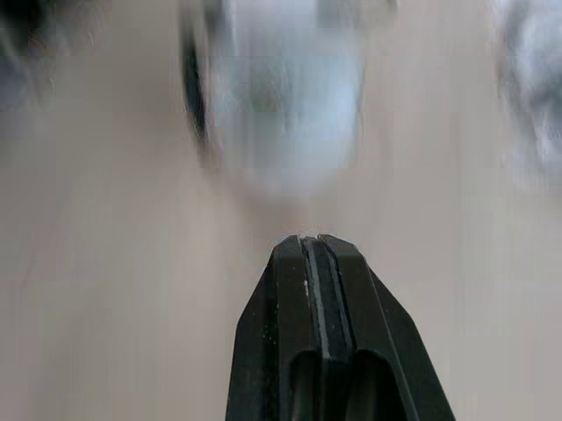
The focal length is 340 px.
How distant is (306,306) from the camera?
64 mm

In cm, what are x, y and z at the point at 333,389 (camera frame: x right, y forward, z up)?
(0.9, 5.9, -3.1)

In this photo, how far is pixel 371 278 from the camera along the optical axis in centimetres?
7.1

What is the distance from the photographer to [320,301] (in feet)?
0.215

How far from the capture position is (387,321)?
2.53 inches

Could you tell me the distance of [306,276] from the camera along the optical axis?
0.070m

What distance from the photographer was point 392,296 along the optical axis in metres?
0.070

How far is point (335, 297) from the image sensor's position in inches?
2.63

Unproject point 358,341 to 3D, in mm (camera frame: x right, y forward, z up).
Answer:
(13, 58, -22)

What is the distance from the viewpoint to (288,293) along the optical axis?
6.6 cm

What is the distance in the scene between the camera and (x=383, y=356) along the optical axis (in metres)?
0.057

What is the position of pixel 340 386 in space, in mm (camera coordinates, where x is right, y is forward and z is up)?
(10, 59, -30)
